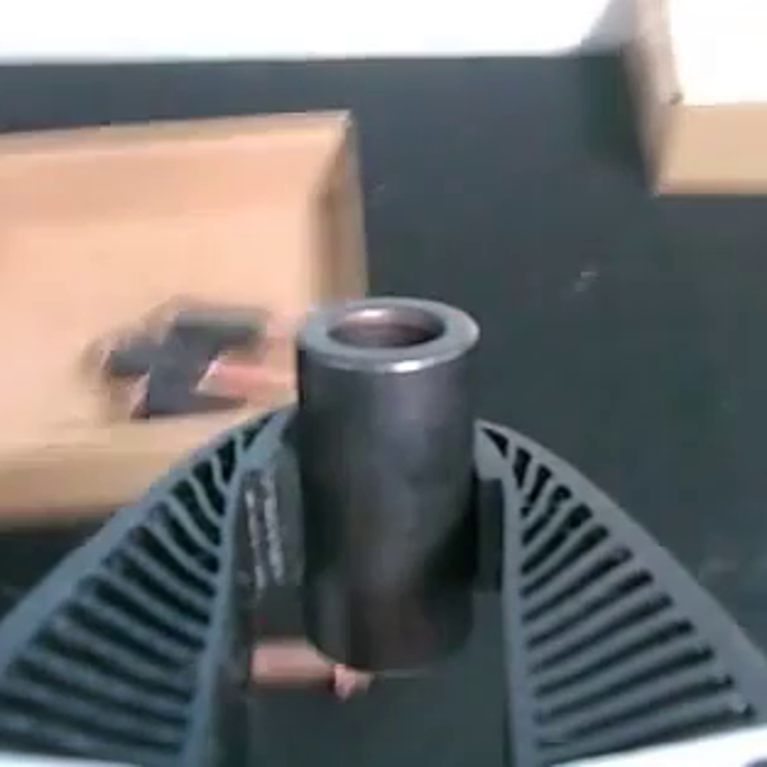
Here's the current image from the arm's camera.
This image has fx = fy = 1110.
1. Give the depth of the dark sleeve relative to the camera. Round it. Say it as you would aloud.
Five inches.
2. Before the grasp: does the dark sleeve fit within a 0.3 inches grip aperture? Answer yes or no.
No.
